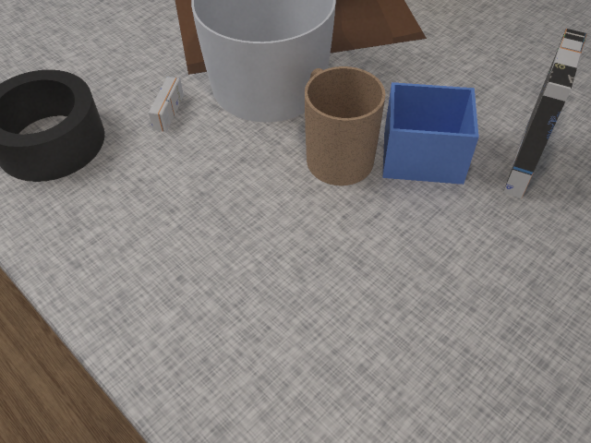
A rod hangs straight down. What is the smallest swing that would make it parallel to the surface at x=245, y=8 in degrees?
4

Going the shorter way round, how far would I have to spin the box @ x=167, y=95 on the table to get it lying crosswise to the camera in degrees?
78

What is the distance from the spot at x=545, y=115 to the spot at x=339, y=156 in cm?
17.2

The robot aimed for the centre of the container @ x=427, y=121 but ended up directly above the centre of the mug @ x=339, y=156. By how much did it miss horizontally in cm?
8.2

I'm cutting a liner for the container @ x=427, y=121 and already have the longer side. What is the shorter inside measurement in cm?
5.9

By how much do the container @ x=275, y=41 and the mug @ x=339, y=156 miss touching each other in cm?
0.7

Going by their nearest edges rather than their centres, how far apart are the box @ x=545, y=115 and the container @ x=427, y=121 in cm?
3.7

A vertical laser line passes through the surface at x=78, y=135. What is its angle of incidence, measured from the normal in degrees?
90

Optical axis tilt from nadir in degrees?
37

